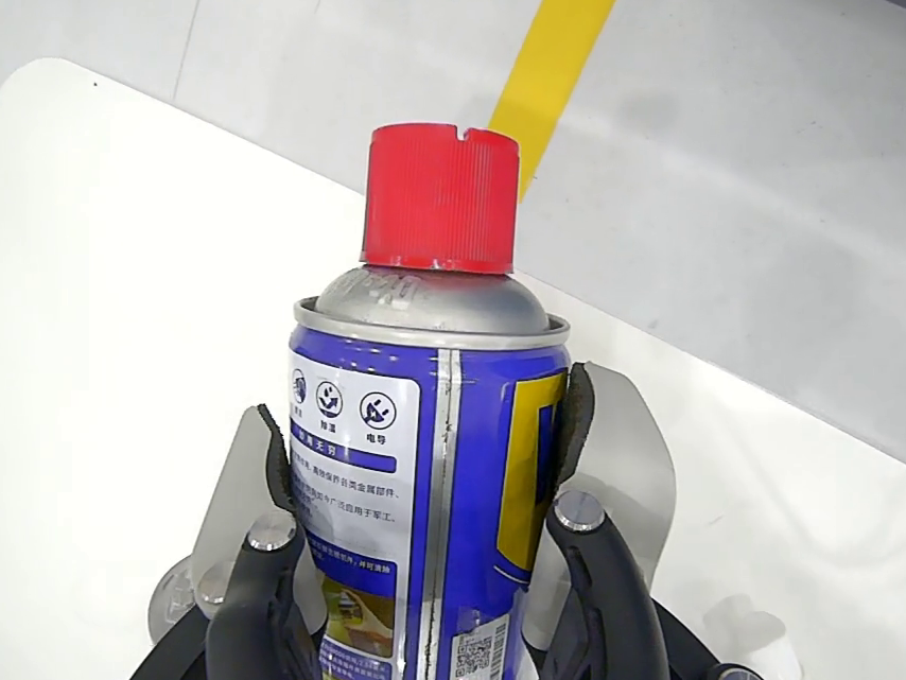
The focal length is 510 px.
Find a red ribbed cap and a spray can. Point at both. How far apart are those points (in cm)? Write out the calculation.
Red ribbed cap: pixel (441, 191), depth ≈ 9.7 cm
Spray can: pixel (428, 370), depth ≈ 9.1 cm
Offset in the image plane ≈ 3.5 cm
Depth offset = 9.7 − 9.1 = 0.6 cm
Distance = √(offset in the image plane² + depth offset²) = √(3.5² + 0.6²) = 3.6 cm
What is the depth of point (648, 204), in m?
0.786
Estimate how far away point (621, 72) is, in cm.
75.3
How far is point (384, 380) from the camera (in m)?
0.091
